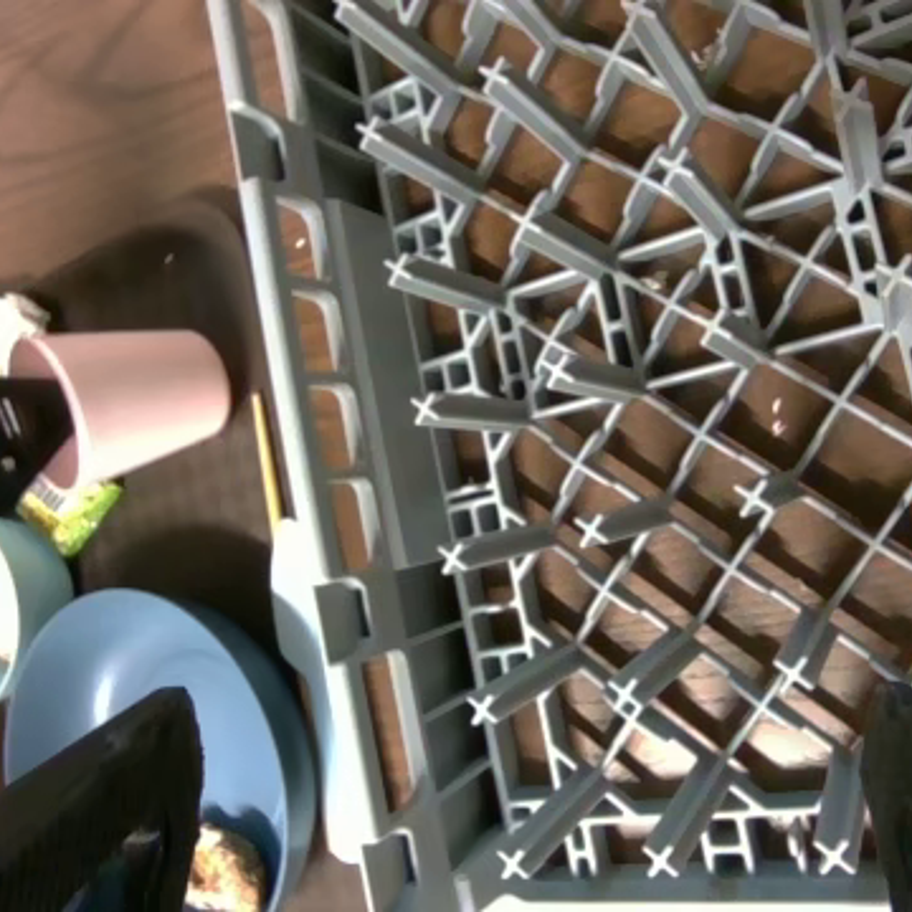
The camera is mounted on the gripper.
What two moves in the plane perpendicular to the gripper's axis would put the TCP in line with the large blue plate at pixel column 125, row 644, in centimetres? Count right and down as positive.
(-23.3, 21.8)
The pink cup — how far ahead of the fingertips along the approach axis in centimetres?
30.1
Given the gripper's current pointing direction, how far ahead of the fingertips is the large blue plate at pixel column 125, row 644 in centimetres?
29.9
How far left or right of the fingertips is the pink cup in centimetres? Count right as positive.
-19.2
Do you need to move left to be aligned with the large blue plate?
Yes
